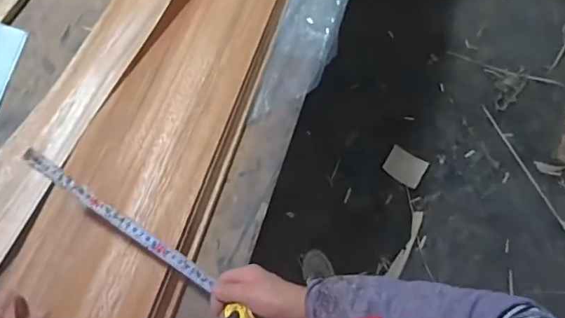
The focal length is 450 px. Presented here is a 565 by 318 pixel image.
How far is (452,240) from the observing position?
165.2 cm

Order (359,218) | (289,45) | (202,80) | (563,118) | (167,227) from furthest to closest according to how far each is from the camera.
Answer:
1. (563,118)
2. (359,218)
3. (289,45)
4. (202,80)
5. (167,227)

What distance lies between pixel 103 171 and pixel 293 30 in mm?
426

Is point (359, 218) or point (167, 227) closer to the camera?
point (167, 227)

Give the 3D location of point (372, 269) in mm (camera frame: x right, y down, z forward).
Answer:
(308, 379, 1602)

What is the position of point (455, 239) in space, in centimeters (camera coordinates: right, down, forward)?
(61.4, 28.2, 165.5)

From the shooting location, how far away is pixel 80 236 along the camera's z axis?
63.3 centimetres

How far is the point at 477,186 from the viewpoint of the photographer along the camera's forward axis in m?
1.727

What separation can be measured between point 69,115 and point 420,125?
4.587 feet

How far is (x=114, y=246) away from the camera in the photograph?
63.5cm

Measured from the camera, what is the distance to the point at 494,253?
165.9cm

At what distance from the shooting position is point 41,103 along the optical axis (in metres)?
0.734

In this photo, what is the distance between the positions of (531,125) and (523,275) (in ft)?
1.942

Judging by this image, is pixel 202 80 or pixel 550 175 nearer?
pixel 202 80

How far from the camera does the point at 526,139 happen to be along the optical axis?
1.810 meters

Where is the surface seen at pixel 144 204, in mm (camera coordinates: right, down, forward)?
(-205, 66, 656)

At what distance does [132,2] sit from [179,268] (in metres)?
0.481

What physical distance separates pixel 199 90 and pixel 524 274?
1444mm

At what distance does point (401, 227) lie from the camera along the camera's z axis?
163.8 cm

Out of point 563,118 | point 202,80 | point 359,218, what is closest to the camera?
point 202,80

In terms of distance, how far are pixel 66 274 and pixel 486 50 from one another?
1.894m

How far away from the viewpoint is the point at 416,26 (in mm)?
1934

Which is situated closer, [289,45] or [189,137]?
[189,137]
